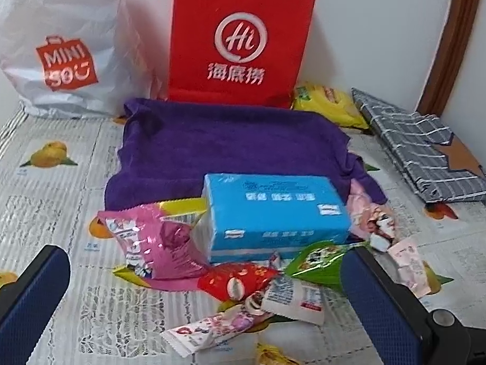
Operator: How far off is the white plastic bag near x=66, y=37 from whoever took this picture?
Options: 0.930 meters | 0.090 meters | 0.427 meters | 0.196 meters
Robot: 0.427 meters
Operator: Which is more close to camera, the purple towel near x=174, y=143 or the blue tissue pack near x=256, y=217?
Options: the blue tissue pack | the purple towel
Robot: the blue tissue pack
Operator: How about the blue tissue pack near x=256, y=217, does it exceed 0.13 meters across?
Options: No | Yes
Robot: No
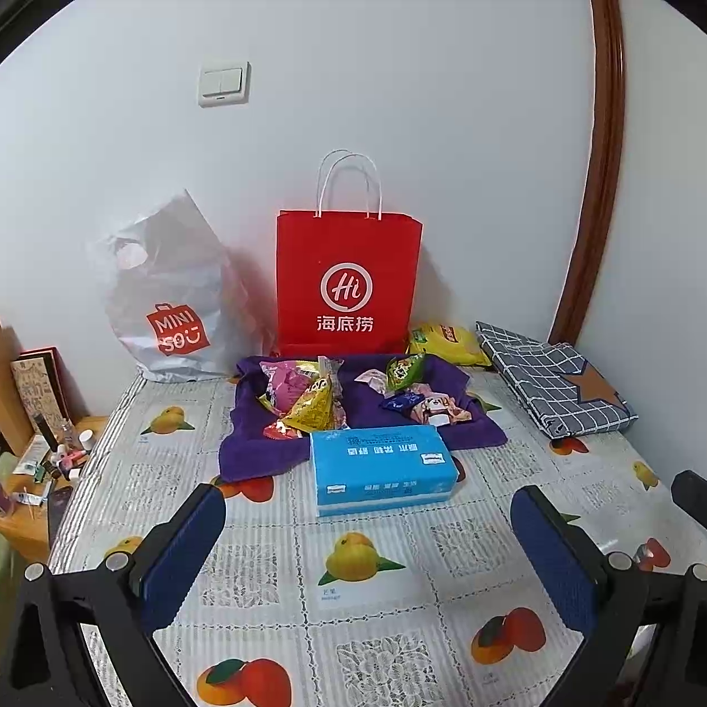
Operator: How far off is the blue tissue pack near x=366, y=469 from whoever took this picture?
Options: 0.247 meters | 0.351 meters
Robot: 0.351 meters
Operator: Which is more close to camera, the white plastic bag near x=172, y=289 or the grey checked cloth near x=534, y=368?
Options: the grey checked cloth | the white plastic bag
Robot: the white plastic bag
